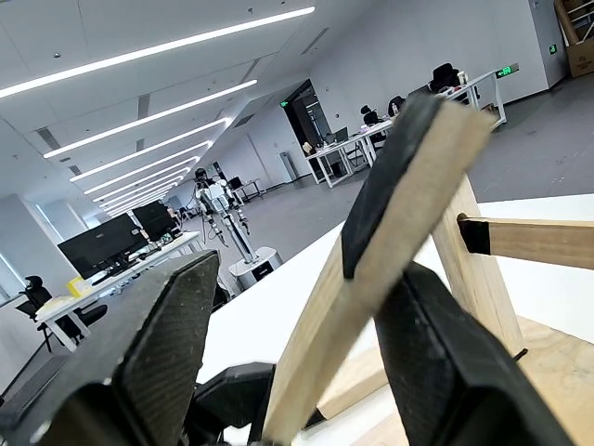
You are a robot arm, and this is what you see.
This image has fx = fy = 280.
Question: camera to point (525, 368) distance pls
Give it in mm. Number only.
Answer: 211

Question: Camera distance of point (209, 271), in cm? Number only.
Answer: 9.4

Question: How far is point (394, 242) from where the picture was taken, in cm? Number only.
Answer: 6.3

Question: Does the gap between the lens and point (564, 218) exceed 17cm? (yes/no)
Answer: yes

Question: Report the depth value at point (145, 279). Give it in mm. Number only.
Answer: 74

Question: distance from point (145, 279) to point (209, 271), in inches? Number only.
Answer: 0.9

